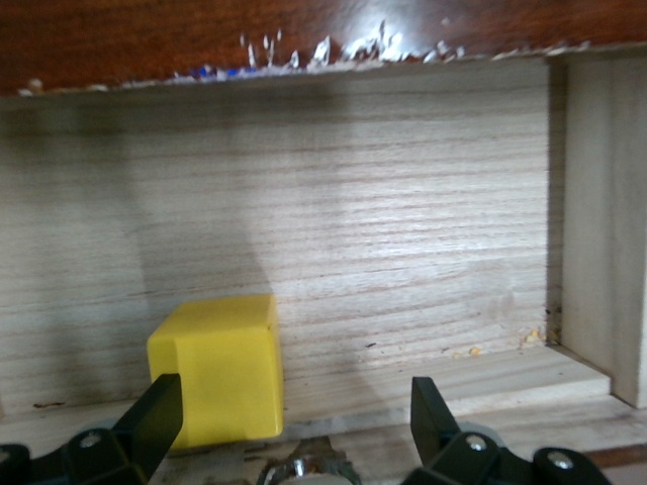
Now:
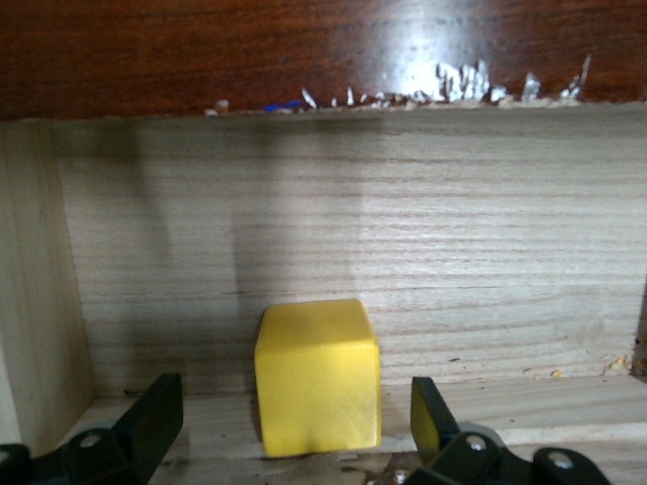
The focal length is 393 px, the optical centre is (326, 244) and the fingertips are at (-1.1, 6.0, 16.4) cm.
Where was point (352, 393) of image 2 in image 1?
[248, 380]
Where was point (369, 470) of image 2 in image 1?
[274, 457]
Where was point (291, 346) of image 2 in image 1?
[184, 335]
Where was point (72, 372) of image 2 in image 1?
out of view
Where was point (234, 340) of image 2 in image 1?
[144, 341]
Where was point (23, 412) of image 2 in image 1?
out of view
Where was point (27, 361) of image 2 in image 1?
out of view
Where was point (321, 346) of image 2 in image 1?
[214, 333]
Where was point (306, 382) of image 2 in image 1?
[200, 371]
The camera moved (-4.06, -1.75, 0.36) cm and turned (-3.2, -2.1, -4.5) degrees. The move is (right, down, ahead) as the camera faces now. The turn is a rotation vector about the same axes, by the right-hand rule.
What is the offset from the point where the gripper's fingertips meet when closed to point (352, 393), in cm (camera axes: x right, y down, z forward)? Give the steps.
Same point in image 1: (248, 380)
Lens distortion: small
With the camera's turn undone = (248, 380) rotated by (3.2, 2.1, 4.5) degrees = (255, 349)
Disparity in x = 255 - 352 = -97 px
Pixels from centre = 255 - 326 = -71 px
Depth = (focal length * move right - pixels from centre * move ahead) / disparity = (393 * (-4.06) - (-71) * 0.36) / (-97) = (-1595.58 - (-25.56)) / (-97) = -1570.02 / (-97) = 16.2 cm
Right of the camera = (x - centre x) * depth / focal length = (352 - 326) * 16.2 / 393 = 1.1 cm
Down from the camera = (y - centre y) * depth / focal length = (393 - 244) * 16.2 / 393 = 6.1 cm
From the fingertips = (right, down, depth) - fingertips = (1.1, 6.1, 16.2) - (-1.1, 6.0, 16.4) = (2.2, 0.1, -0.2) cm
Between the fingers? maybe
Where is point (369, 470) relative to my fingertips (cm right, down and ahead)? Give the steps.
Same point in image 1: (274, 457)
Lens distortion: small
With the camera's turn undone = (274, 457) rotated by (3.2, 2.1, 4.5) degrees = (275, 425)
Disparity in x = 275 - 369 = -94 px
Pixels from centre = 275 - 326 = -51 px
Depth = (focal length * move right - pixels from centre * move ahead) / disparity = (393 * (-4.06) - (-51) * 0.36) / (-94) = (-1595.58 - (-18.36)) / (-94) = -1577.22 / (-94) = 16.8 cm
Right of the camera: about 1.9 cm
Down from the camera: about 9.8 cm
From the fingertips = (right, down, depth) - fingertips = (1.9, 9.8, 16.8) - (-1.1, 6.0, 16.4) = (3.0, 3.8, 0.4) cm
Between the fingers? no
